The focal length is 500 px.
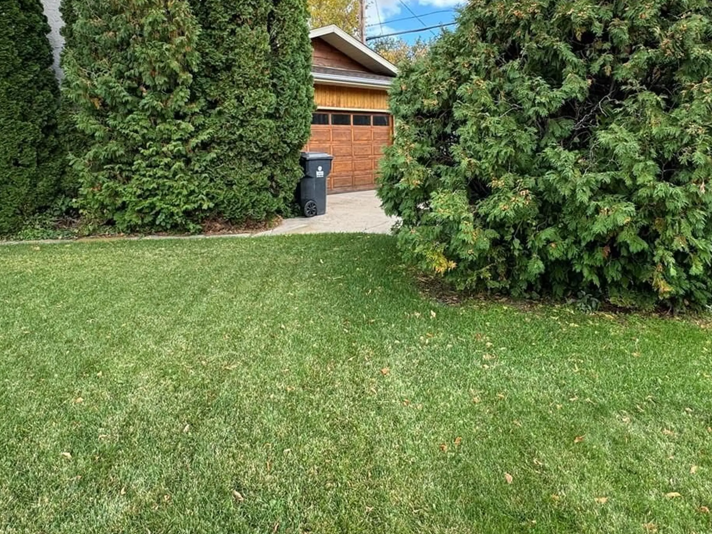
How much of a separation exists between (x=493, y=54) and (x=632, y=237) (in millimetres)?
1746

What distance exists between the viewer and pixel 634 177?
353 cm

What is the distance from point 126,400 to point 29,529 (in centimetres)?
98

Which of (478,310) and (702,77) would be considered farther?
(478,310)

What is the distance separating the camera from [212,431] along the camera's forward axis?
2661mm

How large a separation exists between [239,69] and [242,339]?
17.6 ft

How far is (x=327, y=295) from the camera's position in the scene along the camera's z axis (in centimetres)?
479

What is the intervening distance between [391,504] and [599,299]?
3098 mm

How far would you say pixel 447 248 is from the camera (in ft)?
14.1

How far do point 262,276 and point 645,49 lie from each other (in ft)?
13.0

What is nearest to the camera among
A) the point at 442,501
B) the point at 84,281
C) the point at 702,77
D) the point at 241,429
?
the point at 442,501

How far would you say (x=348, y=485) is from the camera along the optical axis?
7.55 feet

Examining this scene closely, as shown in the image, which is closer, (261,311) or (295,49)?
(261,311)

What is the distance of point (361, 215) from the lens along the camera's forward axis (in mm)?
9159

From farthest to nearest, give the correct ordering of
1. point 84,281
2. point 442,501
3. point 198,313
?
1. point 84,281
2. point 198,313
3. point 442,501

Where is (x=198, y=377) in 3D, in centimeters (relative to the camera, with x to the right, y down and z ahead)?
(-101, 67, 321)

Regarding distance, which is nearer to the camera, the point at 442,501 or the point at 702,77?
the point at 442,501

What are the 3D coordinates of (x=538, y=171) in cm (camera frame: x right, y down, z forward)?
(141, -77, 392)

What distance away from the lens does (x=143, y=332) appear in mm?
3853

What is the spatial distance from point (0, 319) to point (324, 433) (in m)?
3.11

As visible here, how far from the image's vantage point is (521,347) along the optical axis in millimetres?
3741

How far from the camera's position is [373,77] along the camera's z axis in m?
12.7

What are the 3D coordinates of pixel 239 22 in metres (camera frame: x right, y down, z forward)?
(-1.91, -3.96, 7.43)
